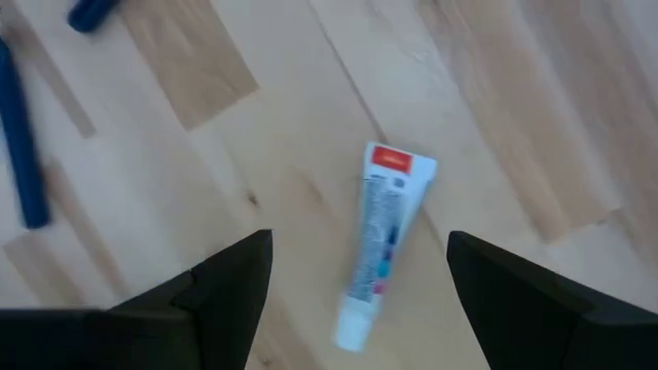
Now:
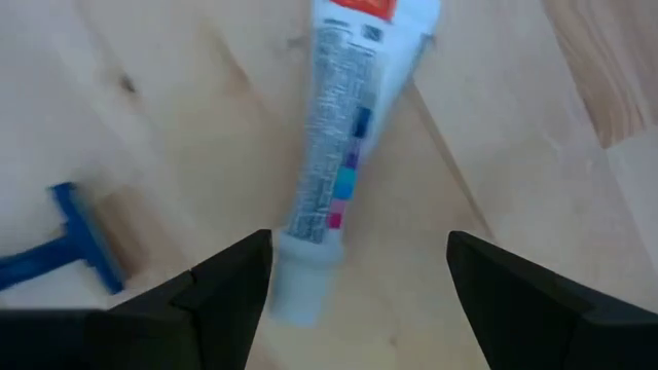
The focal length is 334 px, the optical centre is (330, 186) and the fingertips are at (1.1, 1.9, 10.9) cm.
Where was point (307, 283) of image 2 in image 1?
[360, 326]
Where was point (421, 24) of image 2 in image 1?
[426, 175]
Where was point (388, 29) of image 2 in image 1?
[407, 179]
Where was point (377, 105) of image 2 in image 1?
[402, 224]
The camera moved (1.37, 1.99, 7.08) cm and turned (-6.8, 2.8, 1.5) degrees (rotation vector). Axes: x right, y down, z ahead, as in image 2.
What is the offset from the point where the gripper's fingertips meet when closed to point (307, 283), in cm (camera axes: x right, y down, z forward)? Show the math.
Same point in image 1: (360, 326)
Lens distortion: small
With the camera's turn undone = (360, 326) rotated by (6.8, -2.8, -1.5) degrees = (346, 280)
Shift in x = 346 - 307 = 39 px
Pixels from centre = 346 - 330 = 16 px
Depth = (focal length · move right - pixels from centre · move ahead) / shift = (334 · 1.37 - 16 · 7.08) / 39 = (457.58 - 113.28) / 39 = 344.3 / 39 = 8.8 cm
Right of the camera = (x - centre x) · depth / focal length = (307 - 330) · 8.8 / 334 = -0.6 cm
Down from the camera = (y - centre y) · depth / focal length = (283 - 186) · 8.8 / 334 = 2.6 cm
Offset = (right, down, depth) - fingertips = (-0.6, 2.6, 8.8) - (1.1, 1.9, 10.9) = (-1.7, 0.7, -2.1) cm
If I closed now, would that point be between the fingertips? yes
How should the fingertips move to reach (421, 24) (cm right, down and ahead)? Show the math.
Same point in image 1: (426, 175)
Lens distortion: small
With the camera's turn undone = (426, 175) rotated by (6.8, -2.8, -1.5) degrees = (409, 133)
Shift in y = 133 - 24 = 109 px
Pixels from centre = 133 - 186 = -53 px
Depth = (focal length · move down - pixels from centre · move ahead) / shift = (334 · 1.99 - (-53) · 7.08) / 109 = (664.66 - (-375.24)) / 109 = 1039.9 / 109 = 9.5 cm
Right of the camera = (x - centre x) · depth / focal length = (421 - 330) · 9.5 / 334 = 2.6 cm
Down from the camera = (y - centre y) · depth / focal length = (24 - 186) · 9.5 / 334 = -4.6 cm
Offset = (right, down, depth) - fingertips = (2.6, -4.6, 9.5) - (1.1, 1.9, 10.9) = (1.5, -6.5, -1.4) cm
If I closed now, would that point be between the fingertips? no
